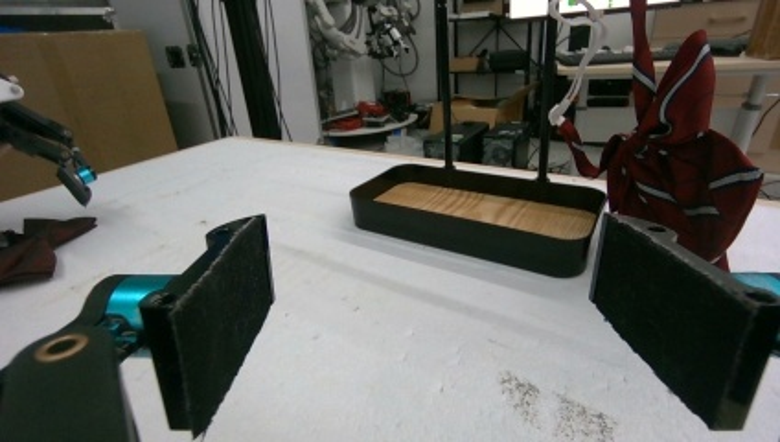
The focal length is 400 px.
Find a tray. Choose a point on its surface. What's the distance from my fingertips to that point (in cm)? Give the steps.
Where the fingertips would meet: at (421, 243), depth ≈ 11.2 cm
Tray: at (510, 231), depth ≈ 27.1 cm
Ahead = object depth − fingertip depth = 27.1 − 11.2 = 15.9 cm
Right of the fingertips ≈ 7.3 cm
Down from the fingertips ≈ 0.1 cm
Straight-line distance = √(ahead² + right² + down²) = √(15.9² + 7.3² + 0.1²) = 17.5 cm
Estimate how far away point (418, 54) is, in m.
3.324
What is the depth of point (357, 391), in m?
0.196
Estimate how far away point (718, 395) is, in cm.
6.5
